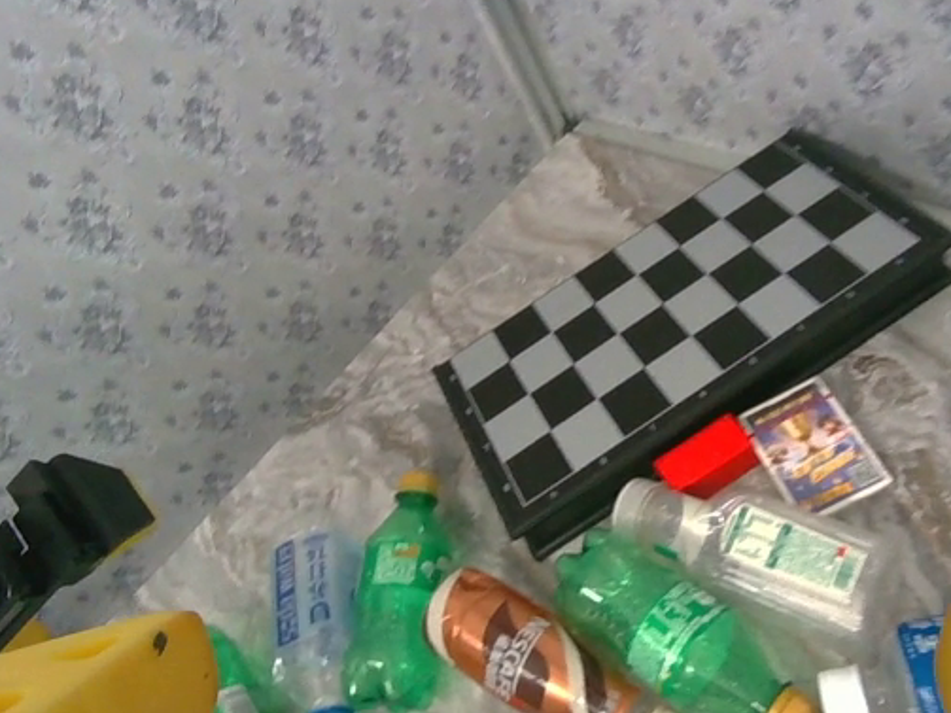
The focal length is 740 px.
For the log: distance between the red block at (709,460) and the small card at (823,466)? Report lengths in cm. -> Just about 6.9cm.
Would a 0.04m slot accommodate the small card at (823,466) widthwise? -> No.
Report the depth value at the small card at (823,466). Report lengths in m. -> It's roughly 0.454m from the lens.
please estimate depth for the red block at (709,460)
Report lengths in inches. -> Looks like 18.6in.
